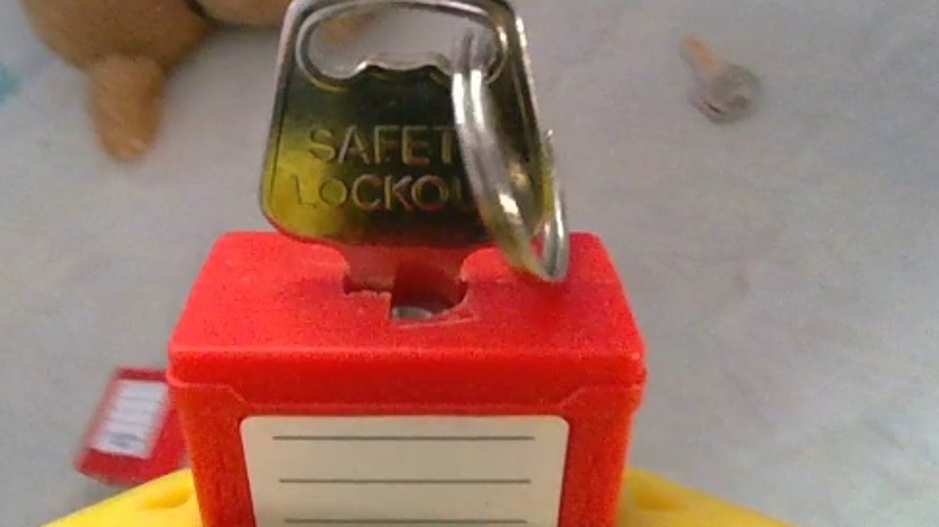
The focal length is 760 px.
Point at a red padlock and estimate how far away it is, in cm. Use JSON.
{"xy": [408, 479], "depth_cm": 6.4}
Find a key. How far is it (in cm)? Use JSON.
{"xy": [366, 176], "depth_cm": 6.5}
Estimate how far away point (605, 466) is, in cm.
6.3
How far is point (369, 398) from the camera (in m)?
0.061
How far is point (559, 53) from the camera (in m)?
0.367
